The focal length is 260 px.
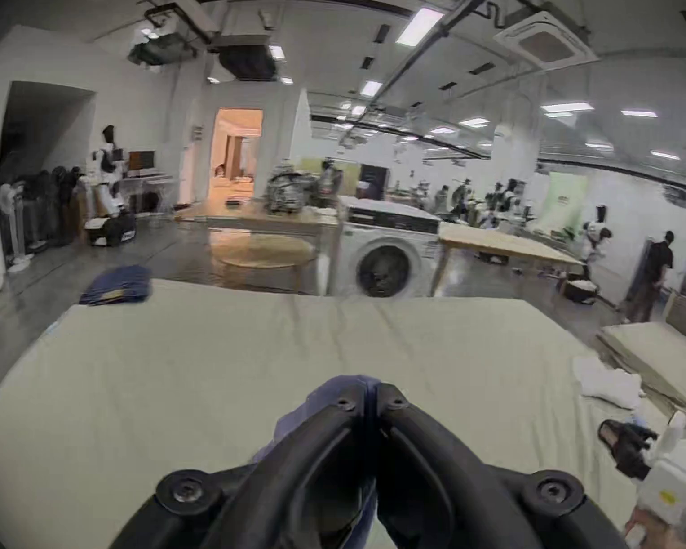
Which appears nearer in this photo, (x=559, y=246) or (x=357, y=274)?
(x=357, y=274)

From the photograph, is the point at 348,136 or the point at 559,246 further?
the point at 348,136

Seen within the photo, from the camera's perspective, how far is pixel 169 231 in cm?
337.1

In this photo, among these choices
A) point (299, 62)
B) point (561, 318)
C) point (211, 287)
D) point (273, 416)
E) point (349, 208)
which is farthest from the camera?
point (299, 62)

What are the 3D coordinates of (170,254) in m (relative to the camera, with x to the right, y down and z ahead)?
(-1.994, -0.222, 2.540)

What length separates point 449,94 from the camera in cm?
697.0

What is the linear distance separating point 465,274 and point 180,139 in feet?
20.117

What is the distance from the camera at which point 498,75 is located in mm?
4998

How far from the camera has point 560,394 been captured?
0.506m

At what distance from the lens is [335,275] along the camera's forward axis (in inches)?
58.73

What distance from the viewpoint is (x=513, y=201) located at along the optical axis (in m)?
3.561

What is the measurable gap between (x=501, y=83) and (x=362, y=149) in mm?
4364

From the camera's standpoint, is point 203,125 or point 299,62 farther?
point 299,62

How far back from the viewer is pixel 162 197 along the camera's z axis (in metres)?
3.504

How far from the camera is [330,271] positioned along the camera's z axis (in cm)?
155.8

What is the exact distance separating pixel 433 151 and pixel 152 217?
7.385m

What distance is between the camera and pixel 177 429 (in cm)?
35.4

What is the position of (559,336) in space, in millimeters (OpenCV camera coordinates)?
(921, 270, 812)

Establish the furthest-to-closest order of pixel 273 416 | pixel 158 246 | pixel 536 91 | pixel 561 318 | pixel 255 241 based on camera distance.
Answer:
pixel 536 91 → pixel 158 246 → pixel 561 318 → pixel 255 241 → pixel 273 416

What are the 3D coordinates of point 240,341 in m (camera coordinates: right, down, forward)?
(-0.273, 0.177, 0.633)

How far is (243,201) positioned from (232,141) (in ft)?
17.649

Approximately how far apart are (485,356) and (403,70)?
241.40 inches

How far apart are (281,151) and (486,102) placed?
611.7 cm
